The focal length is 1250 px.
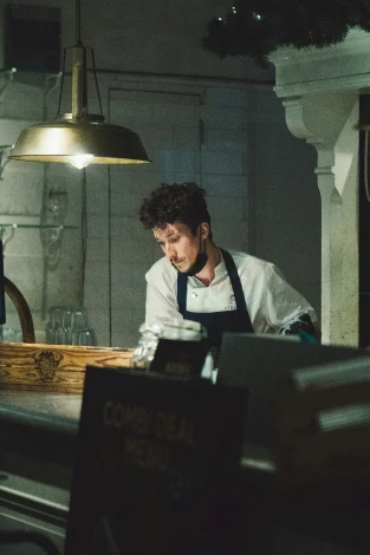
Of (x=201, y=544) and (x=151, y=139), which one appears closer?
(x=201, y=544)

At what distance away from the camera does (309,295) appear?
8389 millimetres

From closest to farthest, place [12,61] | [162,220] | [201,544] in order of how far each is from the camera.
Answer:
[201,544]
[162,220]
[12,61]

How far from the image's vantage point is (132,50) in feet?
25.6

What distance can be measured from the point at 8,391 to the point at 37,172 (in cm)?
373

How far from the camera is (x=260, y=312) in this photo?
508cm

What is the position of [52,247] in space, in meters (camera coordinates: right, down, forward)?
(-0.79, -0.18, 7.51)

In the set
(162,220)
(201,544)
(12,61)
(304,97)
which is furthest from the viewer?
(12,61)

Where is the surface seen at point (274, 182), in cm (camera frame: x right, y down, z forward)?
(59, -63, 829)

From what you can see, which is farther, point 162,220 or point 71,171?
point 71,171

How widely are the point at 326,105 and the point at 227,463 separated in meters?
4.04

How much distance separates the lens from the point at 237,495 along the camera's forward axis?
2.25 meters

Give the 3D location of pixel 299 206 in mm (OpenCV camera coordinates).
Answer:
(765, -477, 8359)

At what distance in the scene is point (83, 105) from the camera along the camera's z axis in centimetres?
431

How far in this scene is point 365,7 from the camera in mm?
4942

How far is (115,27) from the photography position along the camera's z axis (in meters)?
7.77

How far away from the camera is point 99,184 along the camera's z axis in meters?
7.68

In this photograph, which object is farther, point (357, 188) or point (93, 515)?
point (357, 188)

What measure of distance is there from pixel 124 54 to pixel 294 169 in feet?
4.61

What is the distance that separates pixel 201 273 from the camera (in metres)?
5.13

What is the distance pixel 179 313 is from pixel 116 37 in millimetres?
3071

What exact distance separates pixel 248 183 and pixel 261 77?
71cm

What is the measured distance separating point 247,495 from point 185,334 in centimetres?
56
